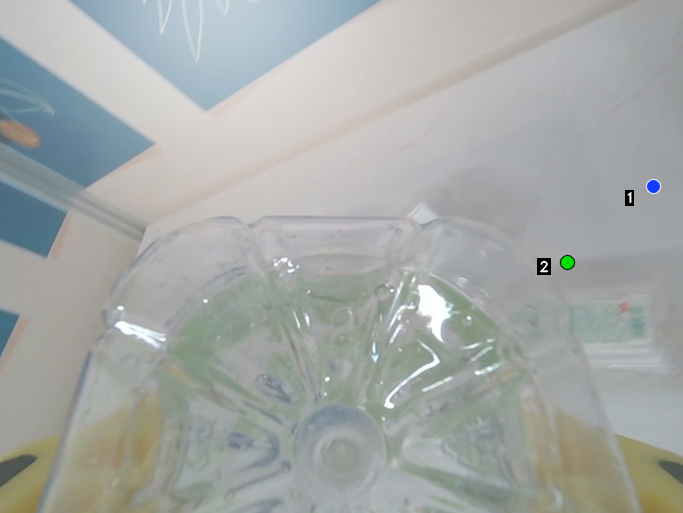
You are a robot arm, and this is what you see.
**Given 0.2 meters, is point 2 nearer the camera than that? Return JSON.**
{"estimate": false}

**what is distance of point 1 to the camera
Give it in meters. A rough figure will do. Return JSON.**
{"estimate_m": 0.32}

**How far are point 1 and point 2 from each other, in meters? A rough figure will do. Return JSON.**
{"estimate_m": 0.08}

